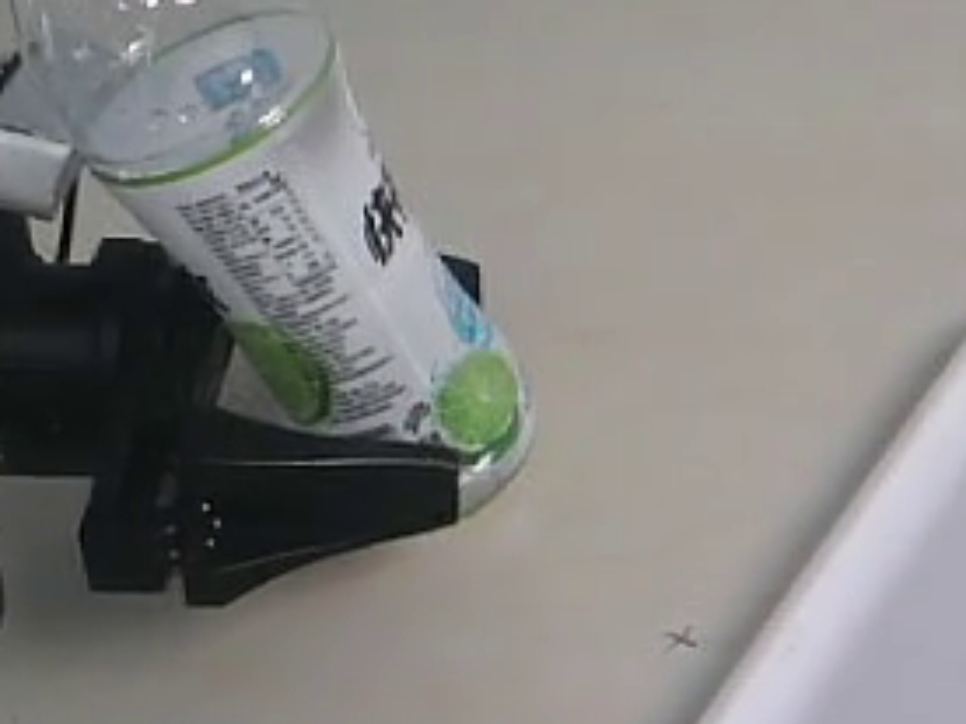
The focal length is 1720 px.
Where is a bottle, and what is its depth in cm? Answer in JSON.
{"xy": [197, 85], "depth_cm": 39.5}
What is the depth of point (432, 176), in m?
0.642
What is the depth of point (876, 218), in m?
0.534
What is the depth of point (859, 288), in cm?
51.3
